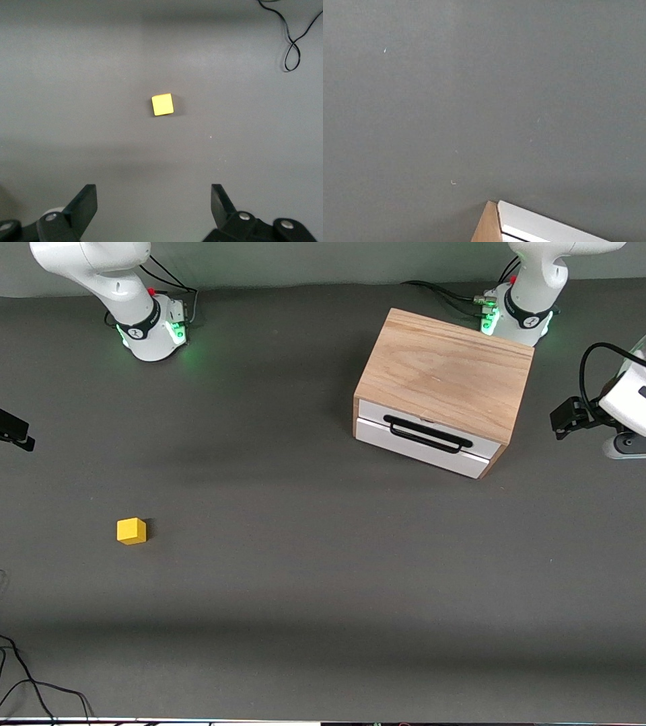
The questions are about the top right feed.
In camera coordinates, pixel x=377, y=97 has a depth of 0.548m.
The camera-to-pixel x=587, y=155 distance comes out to 0.565m.
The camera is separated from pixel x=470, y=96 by 0.552m.
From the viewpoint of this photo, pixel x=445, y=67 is 0.548m away.
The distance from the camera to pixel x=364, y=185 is 0.560m.
